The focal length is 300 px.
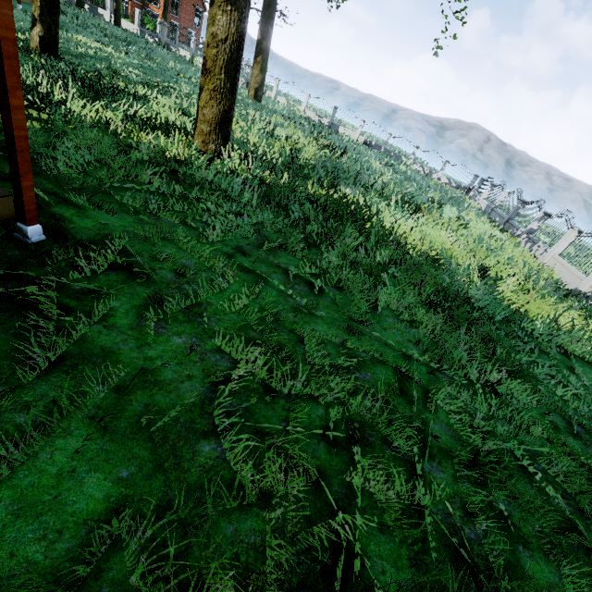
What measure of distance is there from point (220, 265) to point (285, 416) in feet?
8.11

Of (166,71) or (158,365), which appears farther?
(166,71)

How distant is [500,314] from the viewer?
703cm

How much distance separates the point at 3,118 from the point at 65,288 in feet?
5.48

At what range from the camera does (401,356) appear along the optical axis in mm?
4543

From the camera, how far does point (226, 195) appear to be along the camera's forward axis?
6.54 meters

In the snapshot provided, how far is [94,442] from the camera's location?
2.21m

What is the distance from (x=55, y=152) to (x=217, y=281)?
14.3ft

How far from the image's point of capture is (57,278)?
3.25 metres

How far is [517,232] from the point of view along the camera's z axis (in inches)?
701

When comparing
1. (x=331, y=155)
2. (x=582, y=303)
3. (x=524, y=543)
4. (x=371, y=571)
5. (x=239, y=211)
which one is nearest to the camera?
(x=371, y=571)

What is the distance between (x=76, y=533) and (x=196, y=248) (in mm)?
3496

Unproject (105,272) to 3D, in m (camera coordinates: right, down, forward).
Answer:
(-2.31, -0.29, 3.59)

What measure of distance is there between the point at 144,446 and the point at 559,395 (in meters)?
6.82

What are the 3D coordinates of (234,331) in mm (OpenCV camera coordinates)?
(-727, 421, 3496)

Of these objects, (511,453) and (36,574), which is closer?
(36,574)

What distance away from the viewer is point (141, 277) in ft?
12.3

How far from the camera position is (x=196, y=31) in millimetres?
48688

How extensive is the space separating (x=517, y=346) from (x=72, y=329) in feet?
25.9

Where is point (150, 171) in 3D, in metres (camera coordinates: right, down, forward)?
(-3.08, -2.63, 6.26)

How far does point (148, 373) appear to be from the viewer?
9.11 feet

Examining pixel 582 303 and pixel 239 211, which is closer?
pixel 239 211

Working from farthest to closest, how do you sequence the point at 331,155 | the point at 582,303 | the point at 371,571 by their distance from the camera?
1. the point at 331,155
2. the point at 582,303
3. the point at 371,571
